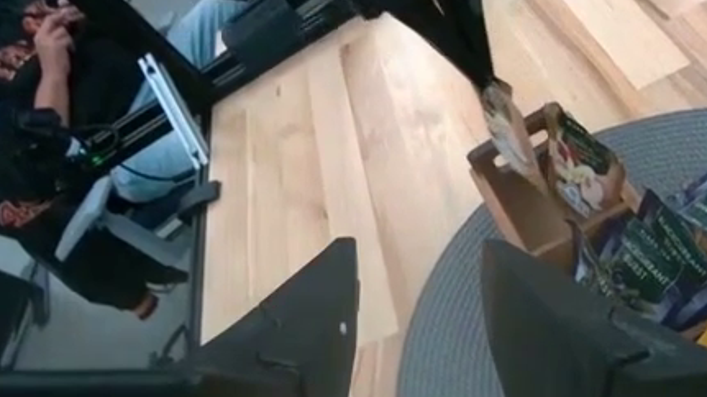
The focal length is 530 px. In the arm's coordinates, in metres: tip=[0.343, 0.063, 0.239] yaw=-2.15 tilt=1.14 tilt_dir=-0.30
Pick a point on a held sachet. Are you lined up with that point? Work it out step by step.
Held sachet: at (506, 133)
Spot straight below the gripper: below the picture
Gap right in the picture ≈ -0.003 m
Gap up in the picture ≈ 0.141 m
Picture right, in the arm's axes = (cos(yaw), sin(yaw)) = (cos(-2.15), sin(-2.15)) = (-0.547, -0.837)
Picture up, in the arm's axes = (-sin(yaw), cos(yaw)) = (0.837, -0.547)
Move = gap right × picture right + gap up × picture up = -0.003 × (-0.547, -0.837) + 0.141 × (0.837, -0.547) = (0.120, -0.075) m
New position = tip + move = (0.343, 0.063) + (0.120, -0.075) = (0.463, -0.012) m
Distance to move = √(0.120² + (-0.075)²) = 0.142 m
Lined up (within 0.02 m)? 0.142 ≥ 0.02, so no
